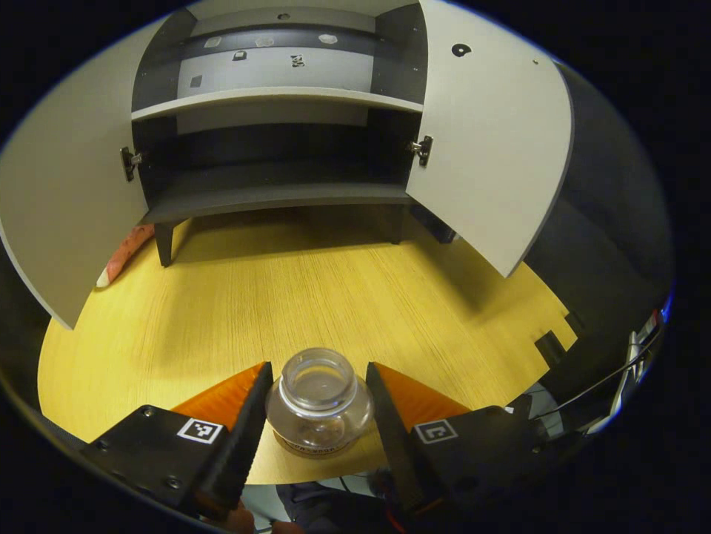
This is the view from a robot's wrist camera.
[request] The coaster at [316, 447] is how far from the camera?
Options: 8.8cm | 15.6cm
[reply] 8.8cm
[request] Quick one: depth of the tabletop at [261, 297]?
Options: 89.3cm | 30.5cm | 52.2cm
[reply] 30.5cm
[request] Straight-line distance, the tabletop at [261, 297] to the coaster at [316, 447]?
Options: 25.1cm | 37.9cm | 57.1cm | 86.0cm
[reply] 25.1cm
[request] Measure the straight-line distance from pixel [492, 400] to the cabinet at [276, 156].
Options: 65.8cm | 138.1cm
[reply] 65.8cm
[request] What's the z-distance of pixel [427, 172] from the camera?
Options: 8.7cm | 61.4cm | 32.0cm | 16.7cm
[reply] 32.0cm
